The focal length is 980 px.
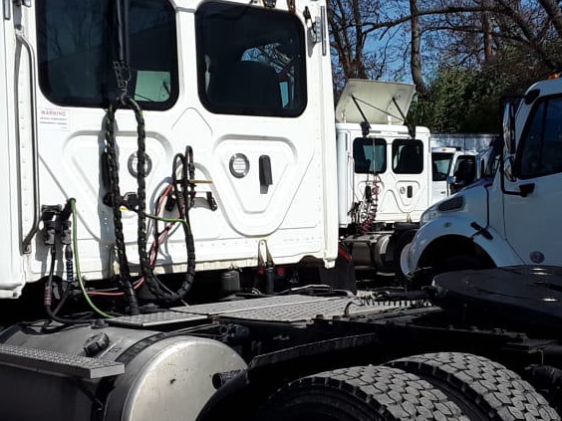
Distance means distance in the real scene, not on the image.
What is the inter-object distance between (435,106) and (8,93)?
24108mm

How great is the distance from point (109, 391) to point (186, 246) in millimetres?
1344

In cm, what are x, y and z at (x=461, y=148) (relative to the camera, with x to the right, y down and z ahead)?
(409, -140, 2202)

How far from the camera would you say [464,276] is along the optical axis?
3.89 m

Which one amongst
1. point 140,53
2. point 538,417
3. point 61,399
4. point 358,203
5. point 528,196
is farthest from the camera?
point 358,203

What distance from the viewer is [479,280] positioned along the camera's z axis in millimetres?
3796

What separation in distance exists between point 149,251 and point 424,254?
178 inches

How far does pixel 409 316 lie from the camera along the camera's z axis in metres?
3.95

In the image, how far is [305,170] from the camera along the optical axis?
242 inches

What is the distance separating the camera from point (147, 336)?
4568 mm

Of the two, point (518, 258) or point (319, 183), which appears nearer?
point (319, 183)

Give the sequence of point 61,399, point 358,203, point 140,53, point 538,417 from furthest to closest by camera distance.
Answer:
1. point 358,203
2. point 140,53
3. point 61,399
4. point 538,417

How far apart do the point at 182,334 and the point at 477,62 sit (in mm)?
22383

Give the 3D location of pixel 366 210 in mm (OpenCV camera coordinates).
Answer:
(1555, 1, 17844)

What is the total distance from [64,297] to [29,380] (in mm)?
501

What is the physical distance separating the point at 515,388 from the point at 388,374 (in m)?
0.40

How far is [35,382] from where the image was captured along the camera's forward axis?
486 centimetres

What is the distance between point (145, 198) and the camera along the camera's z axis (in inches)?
214

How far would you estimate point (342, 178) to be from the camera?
1766cm

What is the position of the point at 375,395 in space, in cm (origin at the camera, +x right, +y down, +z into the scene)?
(28, 55, 290)

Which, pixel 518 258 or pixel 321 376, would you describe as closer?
pixel 321 376

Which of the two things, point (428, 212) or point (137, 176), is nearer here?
point (137, 176)

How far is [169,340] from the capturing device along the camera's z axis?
4.45 metres
